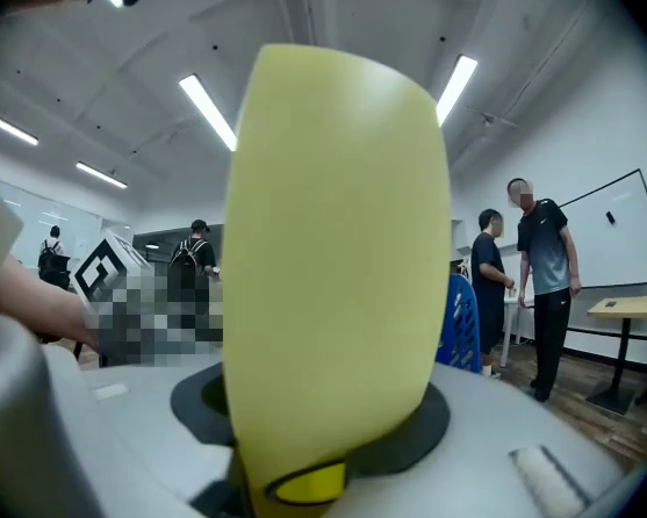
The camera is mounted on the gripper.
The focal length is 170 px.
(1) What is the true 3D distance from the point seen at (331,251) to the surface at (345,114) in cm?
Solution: About 5.0 centimeters.
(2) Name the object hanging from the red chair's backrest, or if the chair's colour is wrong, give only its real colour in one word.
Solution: Blue
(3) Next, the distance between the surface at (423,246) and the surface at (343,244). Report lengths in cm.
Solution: About 2.8 centimeters.
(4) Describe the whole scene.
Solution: A tall, smooth yellow object stands up close in the middle of the view, above a pale surface. Behind it is a bright room with white walls, long ceiling lights and a whiteboard. Several people are standing in the background, and some faces and one area on the left are pixelated.
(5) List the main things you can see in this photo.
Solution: Tall yellow object, people, chair, whiteboard, ceiling lights
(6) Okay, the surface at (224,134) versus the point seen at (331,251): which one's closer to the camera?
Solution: The point seen at (331,251).
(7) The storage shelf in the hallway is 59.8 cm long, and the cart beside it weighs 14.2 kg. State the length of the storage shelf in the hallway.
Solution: The storage shelf in the hallway is 59.8 cm long.
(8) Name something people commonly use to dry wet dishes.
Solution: A dish towel
